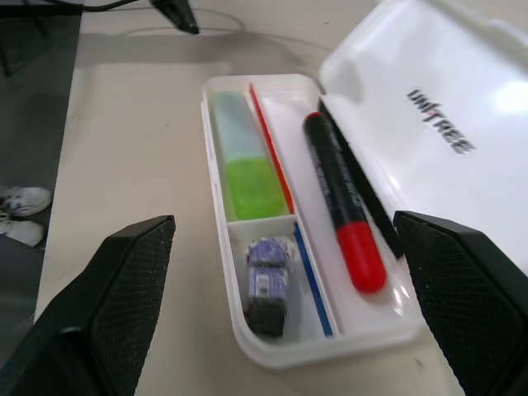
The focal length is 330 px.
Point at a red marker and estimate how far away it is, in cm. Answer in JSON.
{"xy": [364, 261], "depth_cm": 15.6}
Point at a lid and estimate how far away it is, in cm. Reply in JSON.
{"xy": [426, 84], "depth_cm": 20.6}
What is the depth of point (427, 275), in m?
0.08
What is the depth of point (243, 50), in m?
0.33
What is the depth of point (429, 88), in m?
0.20
